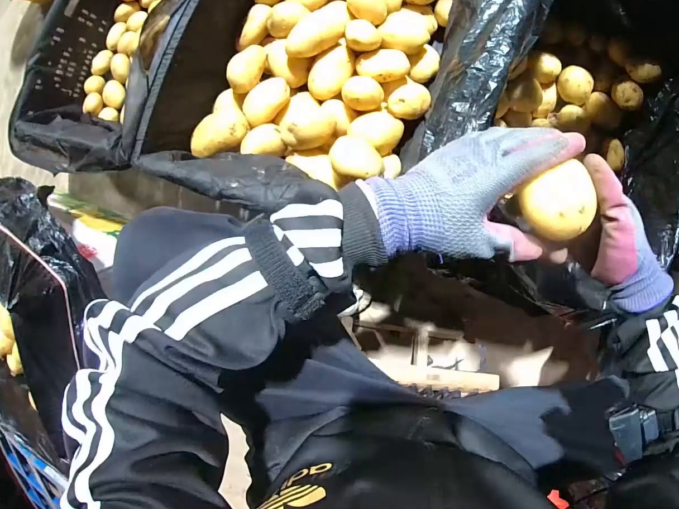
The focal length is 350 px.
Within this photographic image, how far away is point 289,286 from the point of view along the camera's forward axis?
0.717ft

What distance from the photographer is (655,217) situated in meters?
0.361

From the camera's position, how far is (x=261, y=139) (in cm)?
49.6

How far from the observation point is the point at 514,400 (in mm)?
364

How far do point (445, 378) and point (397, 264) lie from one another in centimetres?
26.2

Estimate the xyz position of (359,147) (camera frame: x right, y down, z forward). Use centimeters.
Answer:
(2.5, -15.0, 47.1)

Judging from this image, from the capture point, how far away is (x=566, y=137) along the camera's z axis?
0.625 feet

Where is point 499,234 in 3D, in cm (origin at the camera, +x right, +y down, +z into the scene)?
(11.1, -1.5, 22.3)

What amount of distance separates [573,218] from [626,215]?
0.171 ft

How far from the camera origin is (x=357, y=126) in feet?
1.661

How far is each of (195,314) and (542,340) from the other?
74.0 centimetres

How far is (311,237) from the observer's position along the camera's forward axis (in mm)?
207

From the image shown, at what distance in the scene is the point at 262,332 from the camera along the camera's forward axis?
21.9cm

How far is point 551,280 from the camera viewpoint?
32.7 centimetres

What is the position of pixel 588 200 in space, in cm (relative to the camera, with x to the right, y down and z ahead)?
(17.4, -4.0, 19.6)
